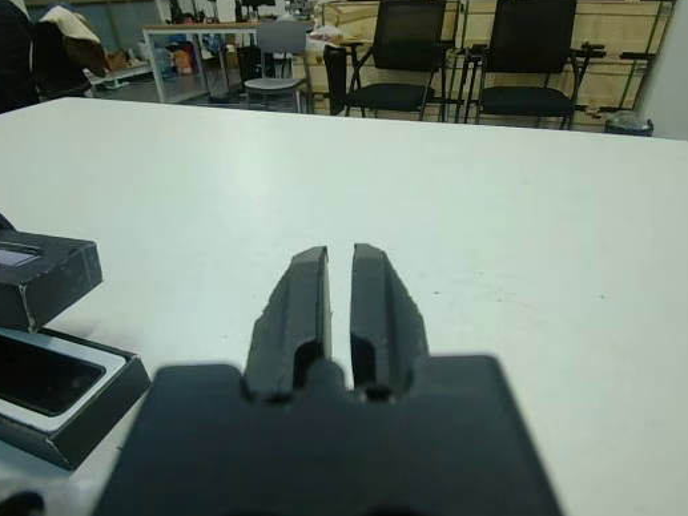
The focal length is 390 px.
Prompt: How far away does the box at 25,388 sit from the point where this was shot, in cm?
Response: 16.7 centimetres

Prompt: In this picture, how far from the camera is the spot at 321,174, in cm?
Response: 43.9 centimetres

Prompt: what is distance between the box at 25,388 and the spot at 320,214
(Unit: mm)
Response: 245 millimetres

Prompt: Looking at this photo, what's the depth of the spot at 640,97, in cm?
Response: 265.6 centimetres

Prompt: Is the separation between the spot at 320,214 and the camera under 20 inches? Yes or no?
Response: yes

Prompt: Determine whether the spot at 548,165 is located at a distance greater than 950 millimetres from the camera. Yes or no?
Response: no

